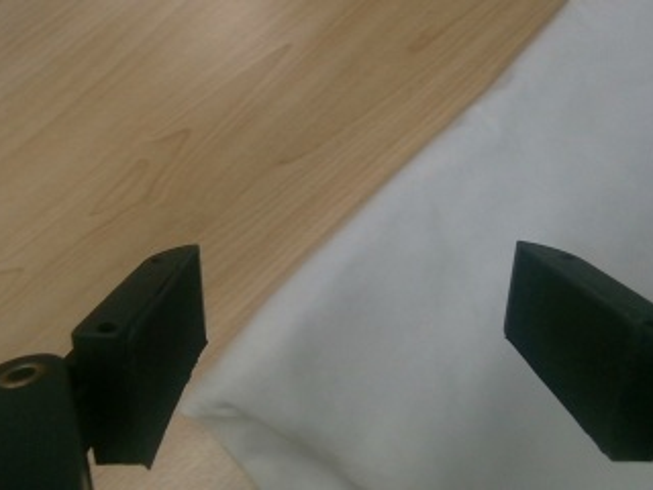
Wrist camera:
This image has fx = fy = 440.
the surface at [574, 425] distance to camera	6.0in
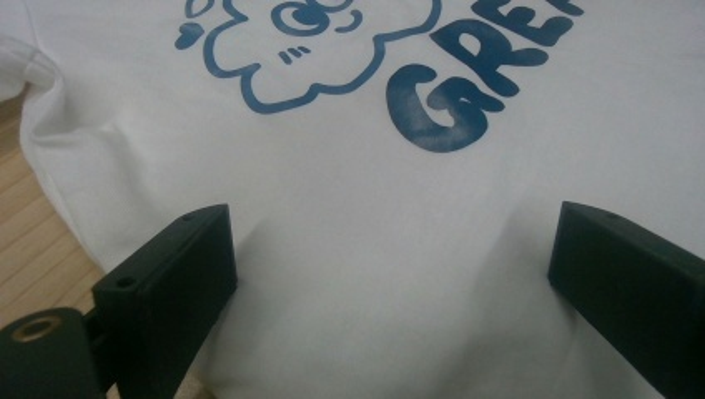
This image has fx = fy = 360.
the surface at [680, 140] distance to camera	4.8in
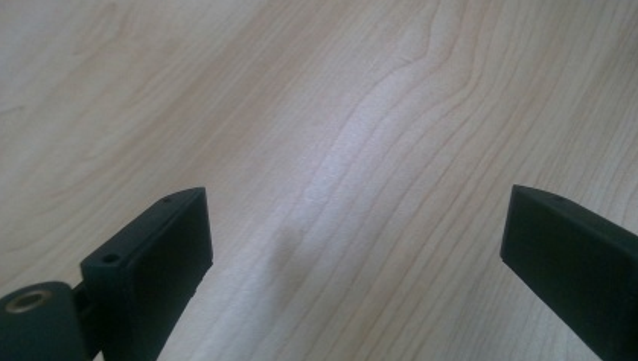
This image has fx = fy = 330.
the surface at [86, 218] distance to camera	6.2in
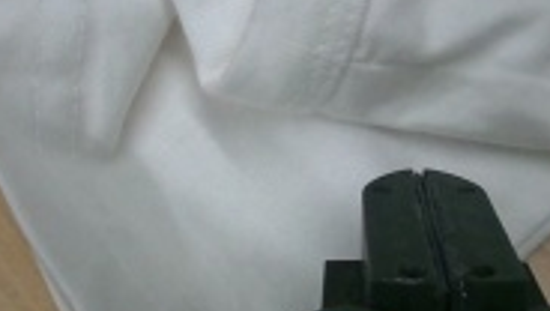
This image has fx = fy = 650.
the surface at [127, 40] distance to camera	4.6in
